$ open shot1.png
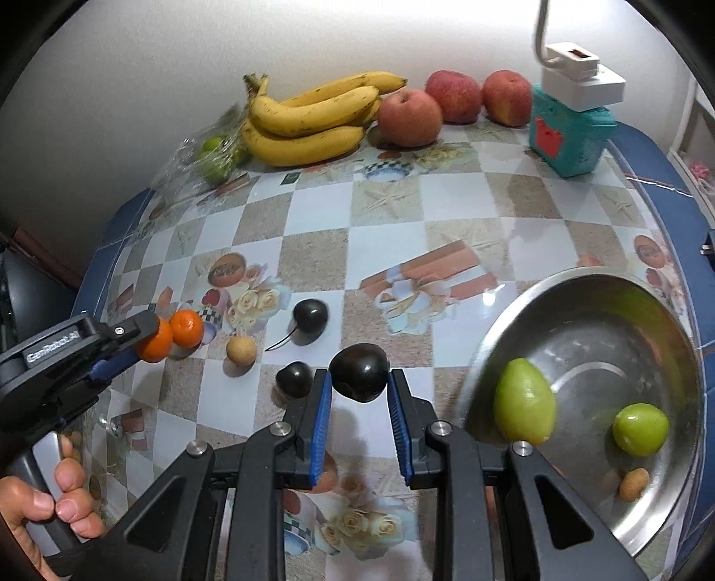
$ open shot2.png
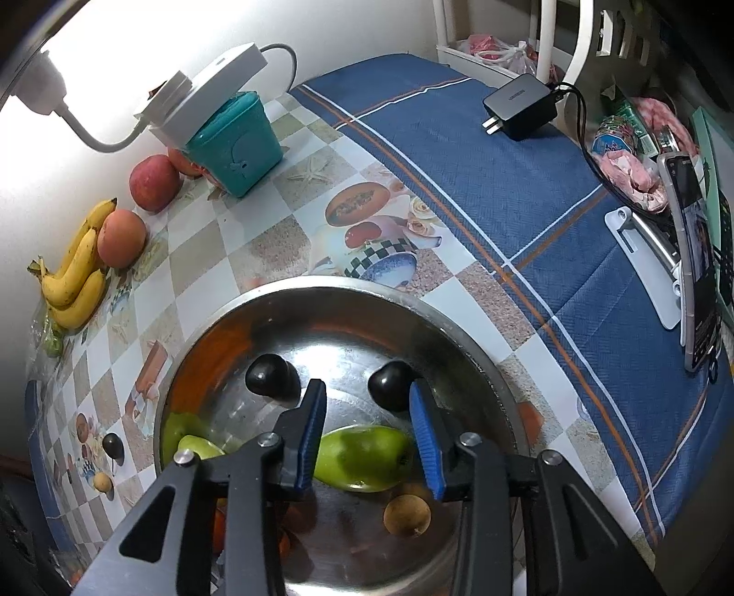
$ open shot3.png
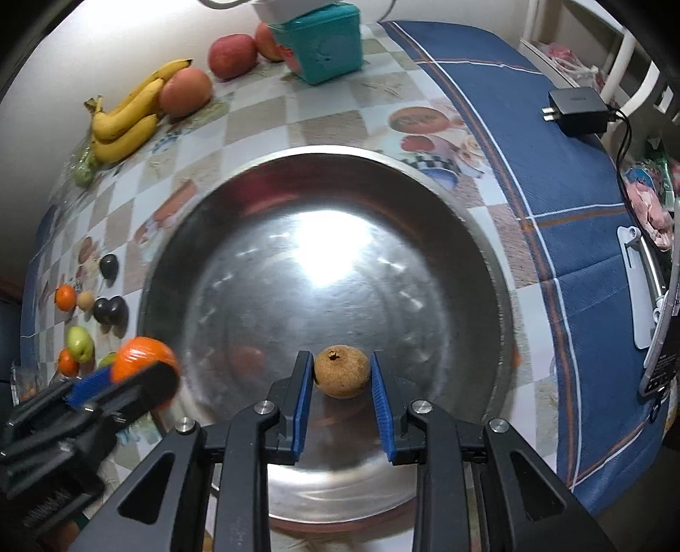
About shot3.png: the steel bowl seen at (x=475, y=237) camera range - 120 millimeters
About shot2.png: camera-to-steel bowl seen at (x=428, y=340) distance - 143 millimeters
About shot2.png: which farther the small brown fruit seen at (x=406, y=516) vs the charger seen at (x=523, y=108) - The charger
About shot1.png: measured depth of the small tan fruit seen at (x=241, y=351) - 197 millimeters
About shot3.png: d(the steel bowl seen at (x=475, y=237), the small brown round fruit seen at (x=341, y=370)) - 94 millimeters
